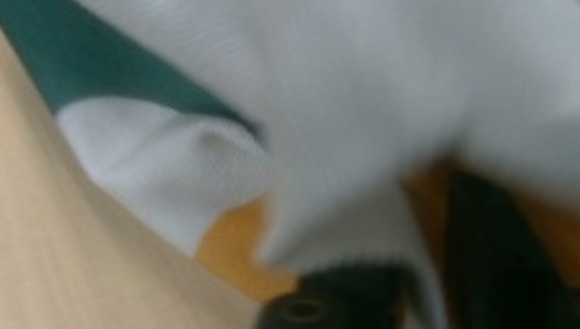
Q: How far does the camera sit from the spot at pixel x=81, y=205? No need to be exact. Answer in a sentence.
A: It's 14 centimeters away.
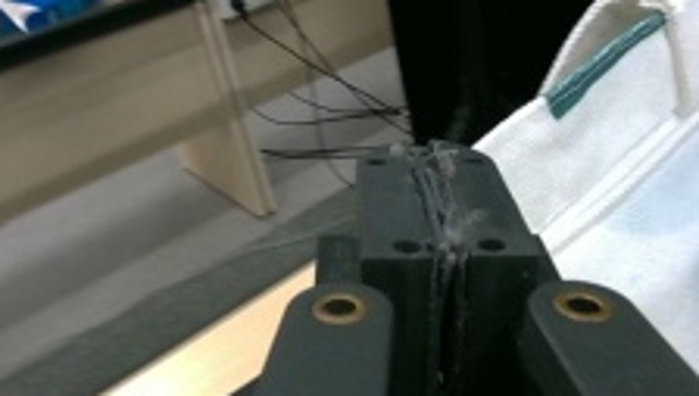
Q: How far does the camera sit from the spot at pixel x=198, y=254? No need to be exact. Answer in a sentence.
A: It's 191 centimeters away.
